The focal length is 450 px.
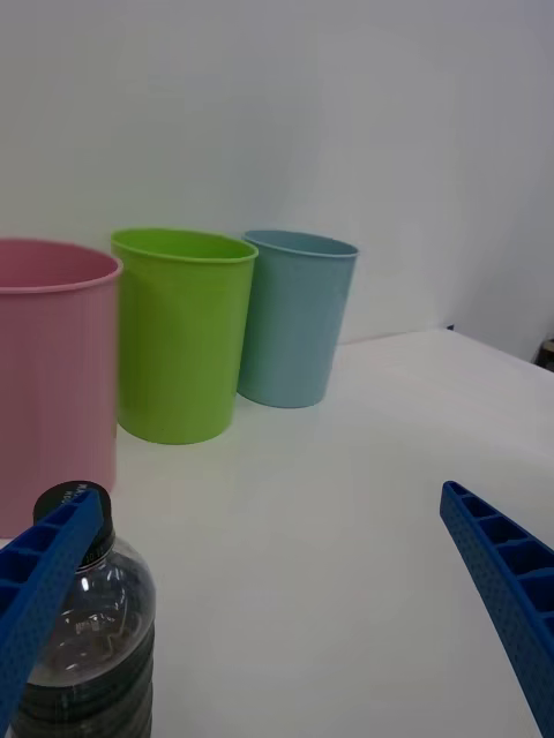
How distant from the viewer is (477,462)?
0.582 metres

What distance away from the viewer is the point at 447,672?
31.8cm

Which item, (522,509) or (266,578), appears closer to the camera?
(266,578)

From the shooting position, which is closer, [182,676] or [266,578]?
[182,676]

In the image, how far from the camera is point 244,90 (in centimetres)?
56.9

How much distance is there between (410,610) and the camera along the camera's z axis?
14.26 inches

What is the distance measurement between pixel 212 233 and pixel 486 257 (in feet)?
2.353

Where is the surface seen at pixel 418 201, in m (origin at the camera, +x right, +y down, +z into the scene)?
(0.266, -0.316, 0.838)

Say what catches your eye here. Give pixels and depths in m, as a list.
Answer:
- bottle (103, 623): 0.186 m

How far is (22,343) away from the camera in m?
0.310

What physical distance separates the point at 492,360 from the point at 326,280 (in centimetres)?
54.6

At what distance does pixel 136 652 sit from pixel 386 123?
2.539ft

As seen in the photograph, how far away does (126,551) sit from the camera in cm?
21.1

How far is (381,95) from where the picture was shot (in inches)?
27.20

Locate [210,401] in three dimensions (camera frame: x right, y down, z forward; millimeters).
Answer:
(-75, 35, 528)

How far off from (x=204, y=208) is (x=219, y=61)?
0.555ft

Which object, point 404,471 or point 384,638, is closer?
point 384,638

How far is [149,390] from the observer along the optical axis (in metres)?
0.504
